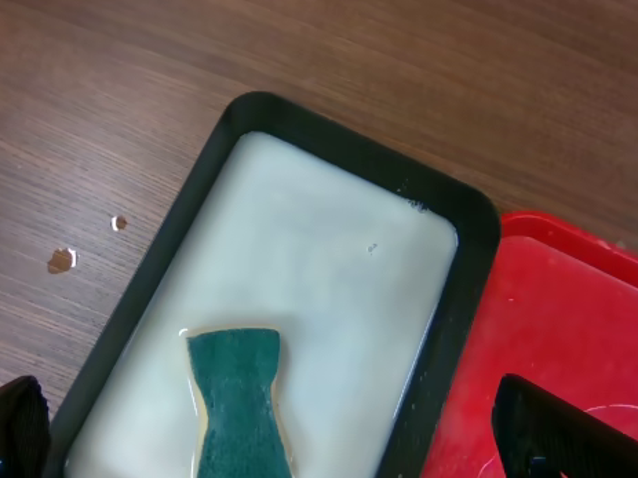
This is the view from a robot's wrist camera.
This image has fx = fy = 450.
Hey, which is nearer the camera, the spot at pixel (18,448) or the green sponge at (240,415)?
spot at pixel (18,448)
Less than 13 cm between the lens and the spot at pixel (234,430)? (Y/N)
N
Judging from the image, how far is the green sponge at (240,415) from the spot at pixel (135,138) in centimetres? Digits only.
19.8
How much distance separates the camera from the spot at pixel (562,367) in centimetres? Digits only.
31.5
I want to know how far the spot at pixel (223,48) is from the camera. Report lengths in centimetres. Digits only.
33.3
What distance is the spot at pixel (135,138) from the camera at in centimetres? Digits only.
30.3
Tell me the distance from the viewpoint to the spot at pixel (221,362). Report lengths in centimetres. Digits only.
24.6
